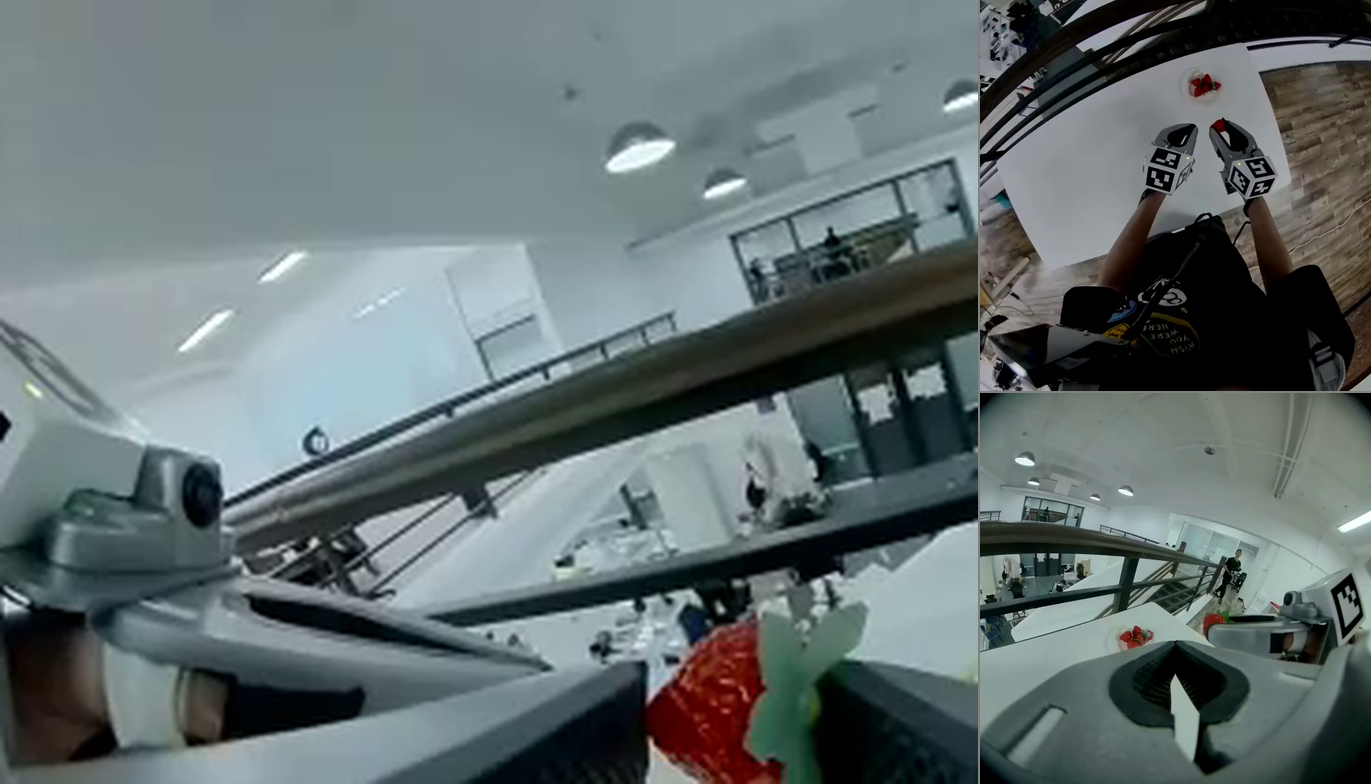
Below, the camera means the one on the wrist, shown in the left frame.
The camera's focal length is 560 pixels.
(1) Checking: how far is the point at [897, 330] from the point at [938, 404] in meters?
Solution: 7.993
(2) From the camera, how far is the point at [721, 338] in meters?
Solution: 0.450
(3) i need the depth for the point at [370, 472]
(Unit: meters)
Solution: 0.734
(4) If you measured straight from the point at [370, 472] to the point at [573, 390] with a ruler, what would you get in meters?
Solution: 0.307
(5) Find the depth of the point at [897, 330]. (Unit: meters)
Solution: 0.355
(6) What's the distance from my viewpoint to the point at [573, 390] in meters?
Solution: 0.547
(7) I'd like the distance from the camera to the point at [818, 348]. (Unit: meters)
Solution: 0.396
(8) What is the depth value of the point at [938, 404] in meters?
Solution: 5.964
